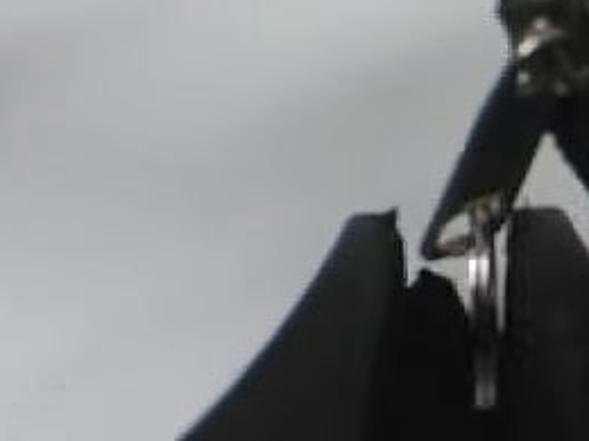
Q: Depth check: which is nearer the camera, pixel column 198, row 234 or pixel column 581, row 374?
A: pixel column 581, row 374
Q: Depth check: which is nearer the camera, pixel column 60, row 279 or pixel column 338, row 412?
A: pixel column 338, row 412
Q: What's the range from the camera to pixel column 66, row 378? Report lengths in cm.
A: 34.1
